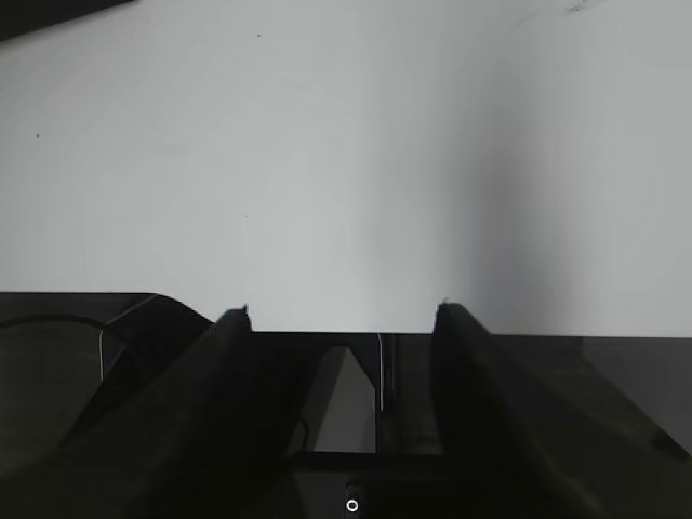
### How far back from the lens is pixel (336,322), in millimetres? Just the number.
322

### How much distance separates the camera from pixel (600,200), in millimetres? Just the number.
290

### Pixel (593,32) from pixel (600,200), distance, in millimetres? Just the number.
87

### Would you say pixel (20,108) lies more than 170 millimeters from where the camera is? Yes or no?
yes

